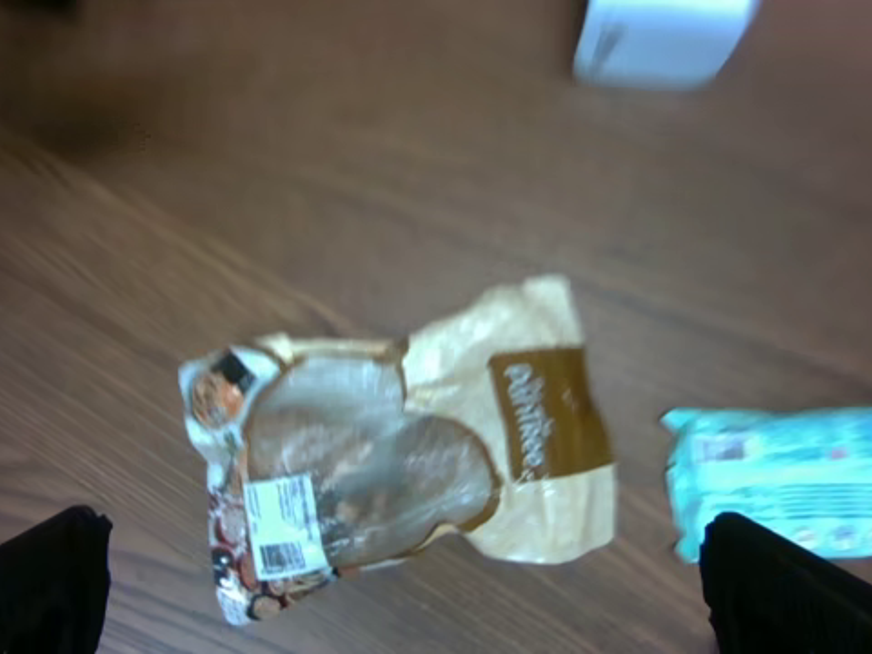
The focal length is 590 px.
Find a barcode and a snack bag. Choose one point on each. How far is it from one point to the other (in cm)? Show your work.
Barcode: at (282, 554), depth ≈ 29.8 cm
Snack bag: at (382, 444), depth ≈ 31.0 cm
Gap in the image plane ≈ 7.4 cm
Depth gap = 31.0 - 29.8 = 1.2 cm
Distance = √(gap in the image plane² + depth gap²) = √(7.4² + 1.2²) = 7.5 cm
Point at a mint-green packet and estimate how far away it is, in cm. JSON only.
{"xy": [818, 471], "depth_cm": 30.7}
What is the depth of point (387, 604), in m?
0.325
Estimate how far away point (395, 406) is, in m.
0.313
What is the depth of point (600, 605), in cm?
32.1
